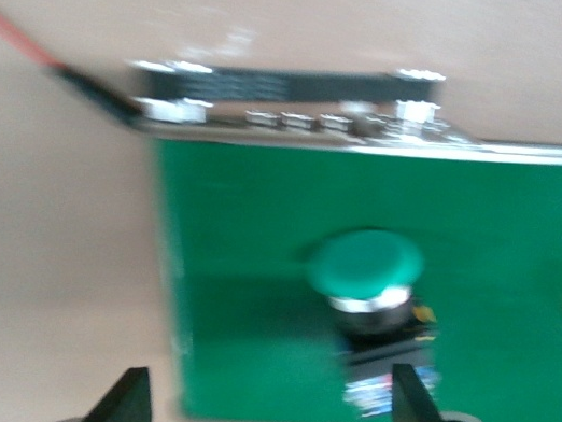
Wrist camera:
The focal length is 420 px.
Q: distance between the spot at (267, 83) and the spot at (549, 168), in inches? Digits only.
4.6

Find the distance between the green-capped button and the camera. (Unit: inches) Digits only.
7.0

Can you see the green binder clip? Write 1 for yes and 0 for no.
0

ok so the spot at (129, 239) and the spot at (311, 289), which one is further away from the camera in this shot
spot at (129, 239)

